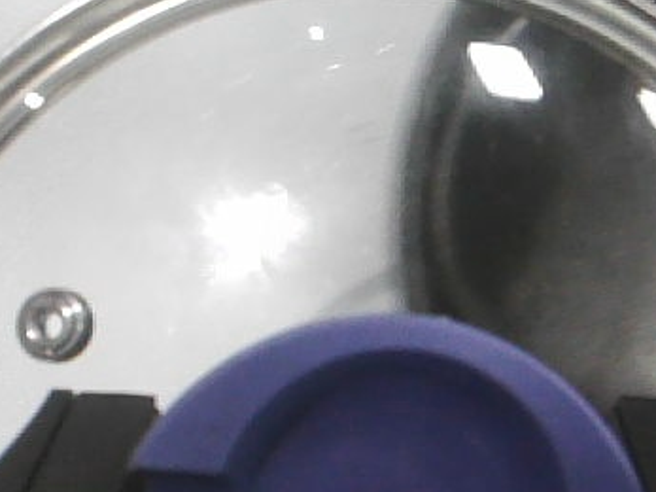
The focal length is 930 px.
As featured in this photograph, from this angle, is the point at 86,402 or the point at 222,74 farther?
the point at 222,74

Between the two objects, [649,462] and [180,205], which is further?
[180,205]

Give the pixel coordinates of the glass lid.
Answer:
(345, 220)

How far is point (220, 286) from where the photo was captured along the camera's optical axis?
27.2 centimetres

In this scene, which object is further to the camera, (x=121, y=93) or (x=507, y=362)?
(x=121, y=93)

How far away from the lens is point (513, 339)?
0.264m

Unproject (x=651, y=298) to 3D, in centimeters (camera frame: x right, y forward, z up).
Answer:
(9.1, 25.7, -1.5)

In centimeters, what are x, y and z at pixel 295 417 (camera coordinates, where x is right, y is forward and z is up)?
(-0.3, 9.5, -1.8)

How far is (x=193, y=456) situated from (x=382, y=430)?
19 mm

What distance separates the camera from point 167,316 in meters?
0.272

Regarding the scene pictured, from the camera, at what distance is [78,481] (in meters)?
0.095

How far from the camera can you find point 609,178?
0.256 m

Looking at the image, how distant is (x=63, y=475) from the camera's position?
0.095m

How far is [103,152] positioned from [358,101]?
72mm

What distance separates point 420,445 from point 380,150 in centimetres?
17.9

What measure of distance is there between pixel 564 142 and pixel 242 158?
3.57 inches

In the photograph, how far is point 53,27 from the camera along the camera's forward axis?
0.534 feet

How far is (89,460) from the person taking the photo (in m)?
0.098
